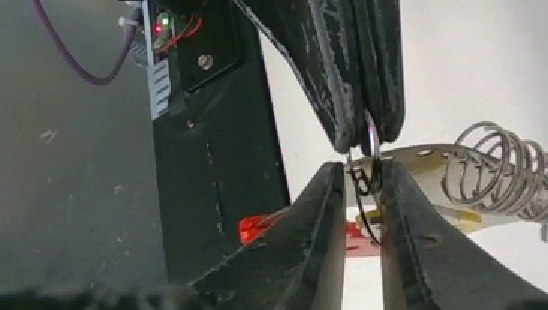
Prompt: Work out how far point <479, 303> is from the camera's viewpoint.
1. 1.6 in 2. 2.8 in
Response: 2.

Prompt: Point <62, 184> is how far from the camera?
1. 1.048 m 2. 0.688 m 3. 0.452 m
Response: 2.

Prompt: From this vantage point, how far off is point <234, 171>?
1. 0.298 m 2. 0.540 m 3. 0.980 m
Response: 2.

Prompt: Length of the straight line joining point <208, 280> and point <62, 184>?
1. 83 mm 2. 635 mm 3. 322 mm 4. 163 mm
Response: 2.

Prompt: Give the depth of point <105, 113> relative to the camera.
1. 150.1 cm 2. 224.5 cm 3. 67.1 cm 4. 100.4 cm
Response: 3.

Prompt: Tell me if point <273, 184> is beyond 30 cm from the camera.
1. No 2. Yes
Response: 2.

